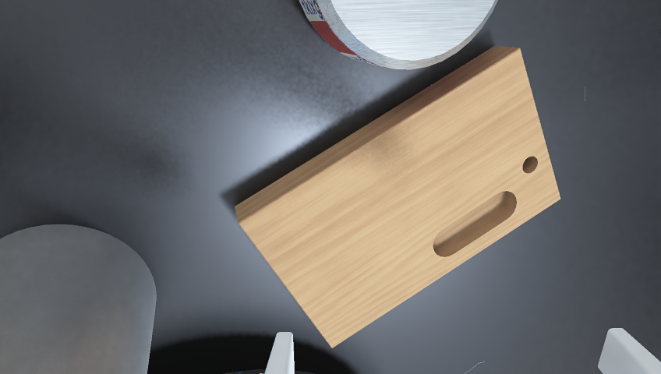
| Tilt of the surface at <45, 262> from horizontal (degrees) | 89 |
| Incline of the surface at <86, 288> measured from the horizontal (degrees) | 89 |
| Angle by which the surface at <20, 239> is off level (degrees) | 89 |
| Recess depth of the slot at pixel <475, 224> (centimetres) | 0.9 |
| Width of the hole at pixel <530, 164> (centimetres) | 1.0 |
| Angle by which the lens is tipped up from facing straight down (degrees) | 27 |
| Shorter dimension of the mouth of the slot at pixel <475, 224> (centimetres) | 1.9 |
